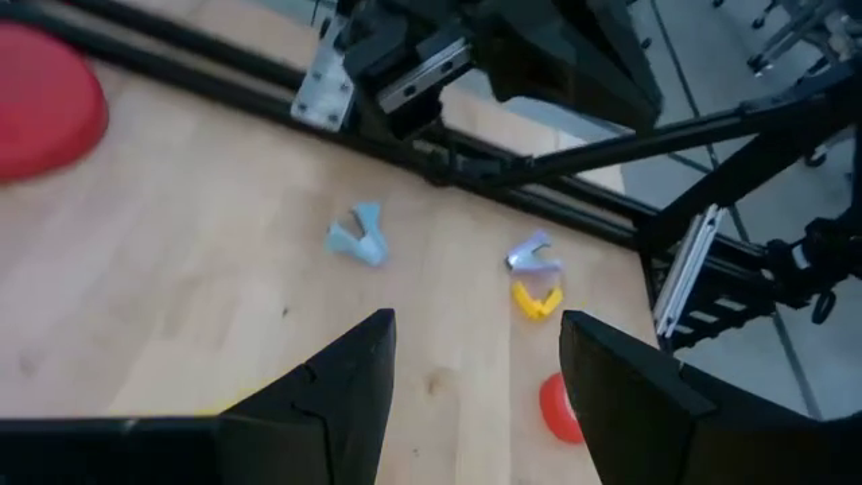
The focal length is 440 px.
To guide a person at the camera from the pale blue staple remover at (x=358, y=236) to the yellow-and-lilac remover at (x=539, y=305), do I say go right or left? right
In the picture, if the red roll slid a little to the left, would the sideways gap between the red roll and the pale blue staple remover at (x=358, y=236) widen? no
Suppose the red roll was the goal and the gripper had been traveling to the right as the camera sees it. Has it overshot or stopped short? stopped short
